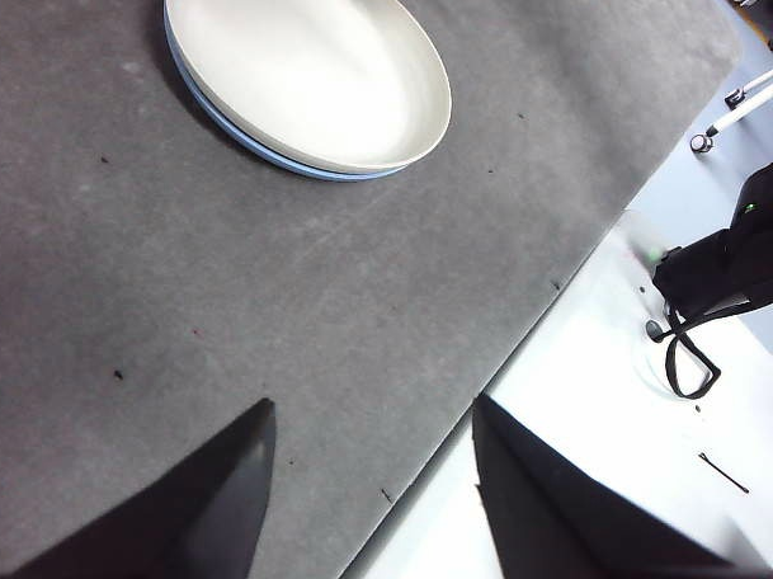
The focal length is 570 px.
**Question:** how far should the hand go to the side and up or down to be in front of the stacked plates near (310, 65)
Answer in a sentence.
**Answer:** In its own frame, the gripper should go toward the stacked plates near (310, 65) by 4.9 cm left and 6.7 cm up.

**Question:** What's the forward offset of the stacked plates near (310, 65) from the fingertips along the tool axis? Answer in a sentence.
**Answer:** Ignoring sideways offset, the stacked plates near (310, 65) are ahead of the fingertips along the tool axis by 33.7 cm.

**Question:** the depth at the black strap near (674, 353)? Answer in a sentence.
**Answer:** The range from the camera to the black strap near (674, 353) is 48.6 cm.

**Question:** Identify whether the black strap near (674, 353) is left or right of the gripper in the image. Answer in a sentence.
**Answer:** Compared with the jaws, the black strap near (674, 353) is off to the right.

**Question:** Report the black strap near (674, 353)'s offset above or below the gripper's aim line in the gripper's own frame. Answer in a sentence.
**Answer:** The up/down offset of the black strap near (674, 353) from the tool axis, in the gripper's frame, is 16.1 cm down.

